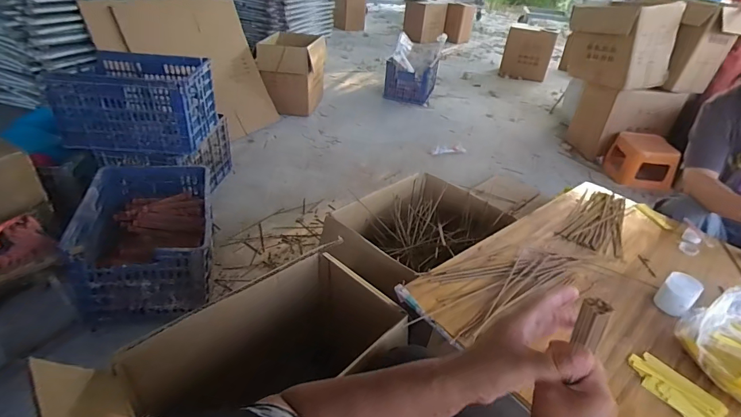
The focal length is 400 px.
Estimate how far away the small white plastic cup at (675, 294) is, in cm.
75.8
